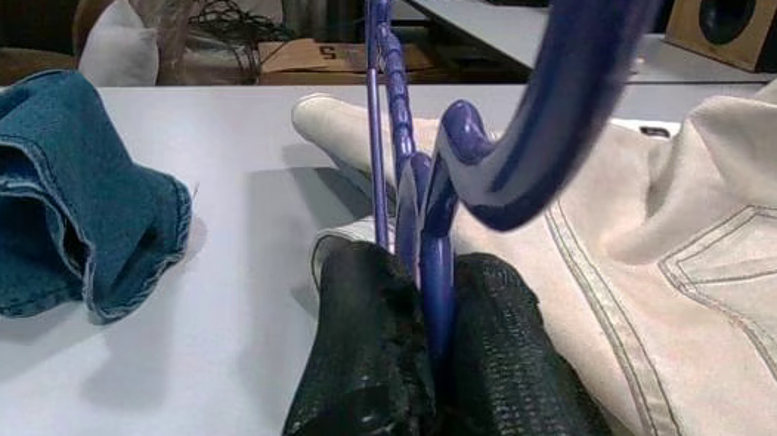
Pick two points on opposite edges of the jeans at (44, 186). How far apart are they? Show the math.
Real span ≈ 12.8 cm
Edges: (39, 311), (50, 71)
Span in the image = √((50 − 39)² + (311 − 71)²) = 240 px
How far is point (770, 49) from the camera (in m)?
0.83
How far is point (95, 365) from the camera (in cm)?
27.6
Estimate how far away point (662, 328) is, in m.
0.22
